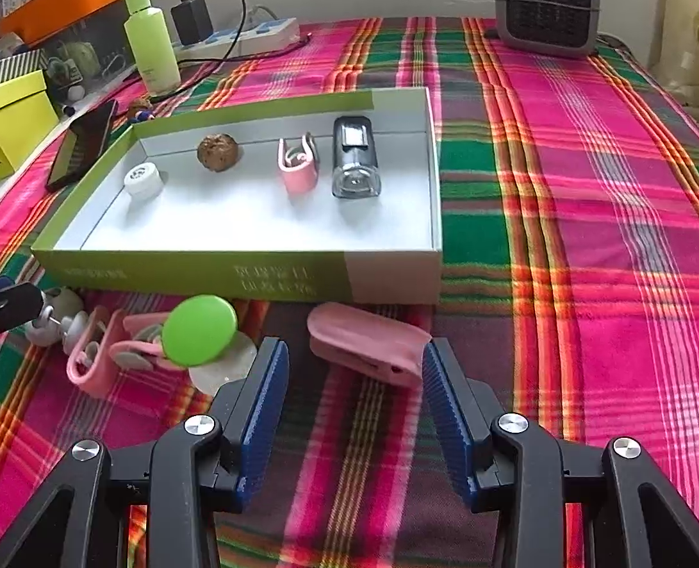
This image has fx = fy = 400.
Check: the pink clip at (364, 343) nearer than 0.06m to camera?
No.
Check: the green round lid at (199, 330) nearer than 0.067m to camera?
No.
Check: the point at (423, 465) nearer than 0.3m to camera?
Yes.
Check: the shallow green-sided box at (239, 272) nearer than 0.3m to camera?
Yes.
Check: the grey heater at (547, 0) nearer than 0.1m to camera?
No.
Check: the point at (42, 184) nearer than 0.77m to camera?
Yes.
